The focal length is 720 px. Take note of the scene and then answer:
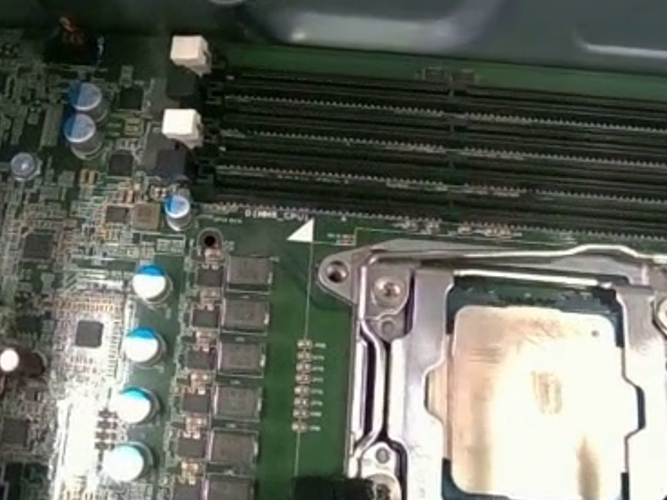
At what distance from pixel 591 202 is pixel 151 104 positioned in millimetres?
117

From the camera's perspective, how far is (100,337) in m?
0.171

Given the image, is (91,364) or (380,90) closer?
(91,364)

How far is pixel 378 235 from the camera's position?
18.3 centimetres

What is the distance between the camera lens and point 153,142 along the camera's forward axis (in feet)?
0.604

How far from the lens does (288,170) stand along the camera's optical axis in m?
0.185

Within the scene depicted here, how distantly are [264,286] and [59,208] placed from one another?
57mm

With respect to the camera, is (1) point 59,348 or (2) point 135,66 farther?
(2) point 135,66

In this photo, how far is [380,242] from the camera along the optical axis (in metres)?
0.182

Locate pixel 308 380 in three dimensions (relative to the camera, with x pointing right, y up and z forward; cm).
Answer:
(-0.6, -3.1, 17.2)

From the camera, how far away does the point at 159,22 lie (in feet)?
0.621

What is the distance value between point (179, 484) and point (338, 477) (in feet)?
0.120

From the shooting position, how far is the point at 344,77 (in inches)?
7.49

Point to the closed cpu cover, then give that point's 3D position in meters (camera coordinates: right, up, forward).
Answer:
(398, 390), at (0.015, -0.032, 0.169)

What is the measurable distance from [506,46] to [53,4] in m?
0.117

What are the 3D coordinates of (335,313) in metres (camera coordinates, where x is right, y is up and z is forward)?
(0.000, -0.015, 0.177)

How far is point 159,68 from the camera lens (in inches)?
7.51
